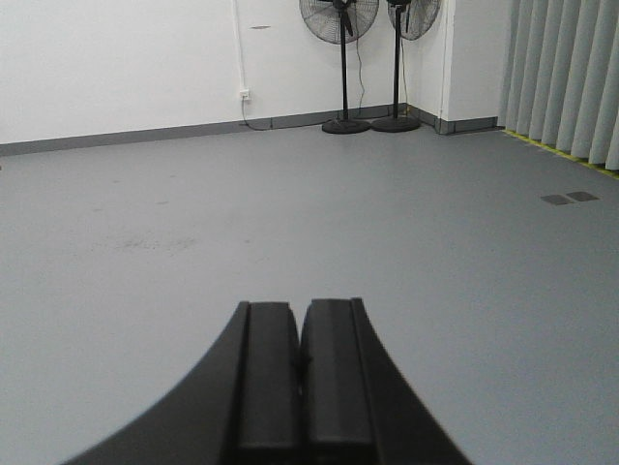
<question>Between the wall socket near column 244, row 95 and the spot at column 454, row 389, which is nearer the lens?</question>
<answer>spot at column 454, row 389</answer>
<question>What's the distance between the white wall near column 127, row 58 and the wall socket near column 244, row 95 in centimetres?</question>
<answer>89</answer>
<question>For this image, is the camera closer to the spot at column 286, row 378 or not, when compared with the spot at column 244, row 47? True or false?</question>
<answer>True.</answer>
<question>From where this photo was taken, how far away is the white wall near column 127, row 58 in centimetres?</question>
<answer>357</answer>
<question>Depth to the spot at column 468, row 76, please. I need it in centimetres.</question>
<answer>332</answer>
<question>distance from camera to the spot at column 459, row 169 in centimetres?</question>
<answer>281</answer>
